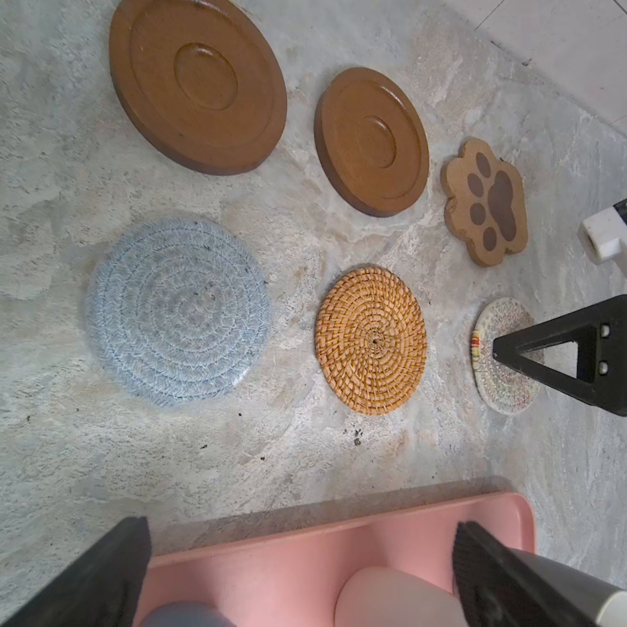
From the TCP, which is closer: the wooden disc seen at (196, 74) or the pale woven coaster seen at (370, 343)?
pale woven coaster

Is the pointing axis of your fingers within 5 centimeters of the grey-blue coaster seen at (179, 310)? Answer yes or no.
No.

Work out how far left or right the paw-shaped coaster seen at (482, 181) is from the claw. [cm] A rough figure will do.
right by 18

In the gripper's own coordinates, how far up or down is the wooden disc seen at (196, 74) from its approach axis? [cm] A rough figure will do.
up by 12

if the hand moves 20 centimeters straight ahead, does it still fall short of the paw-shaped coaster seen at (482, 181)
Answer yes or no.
Yes.

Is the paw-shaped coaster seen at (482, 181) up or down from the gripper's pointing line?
up

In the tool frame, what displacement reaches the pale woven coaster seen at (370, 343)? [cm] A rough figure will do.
right by 5, down by 4, forward by 18

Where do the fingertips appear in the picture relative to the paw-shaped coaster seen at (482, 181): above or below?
Below.

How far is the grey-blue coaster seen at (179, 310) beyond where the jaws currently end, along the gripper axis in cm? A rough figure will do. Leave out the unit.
13

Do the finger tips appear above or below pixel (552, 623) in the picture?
Above.

